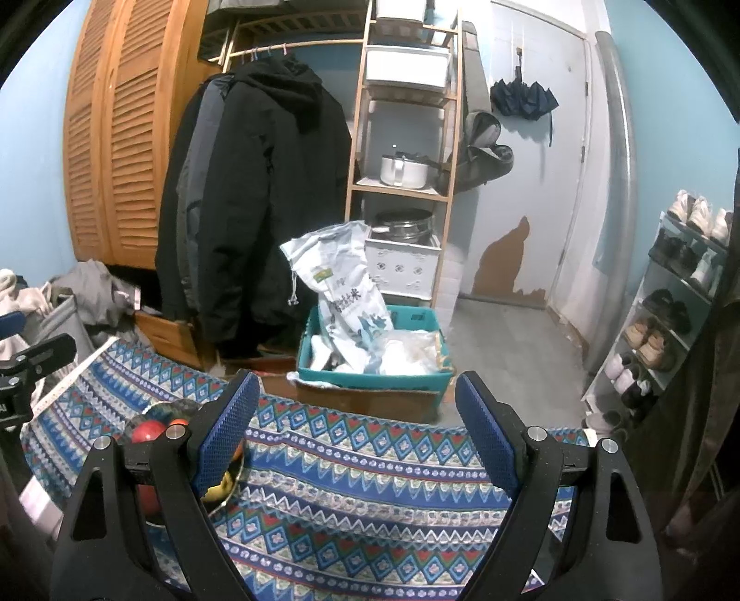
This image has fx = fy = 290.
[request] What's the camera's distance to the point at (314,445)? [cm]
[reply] 39.9 cm
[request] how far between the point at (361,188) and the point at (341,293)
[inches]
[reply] 12.3 in
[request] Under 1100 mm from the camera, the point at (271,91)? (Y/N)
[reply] Y
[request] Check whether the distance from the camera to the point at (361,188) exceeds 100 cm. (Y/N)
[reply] N
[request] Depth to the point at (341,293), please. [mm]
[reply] 670 mm
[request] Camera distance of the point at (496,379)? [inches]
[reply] 42.6 in
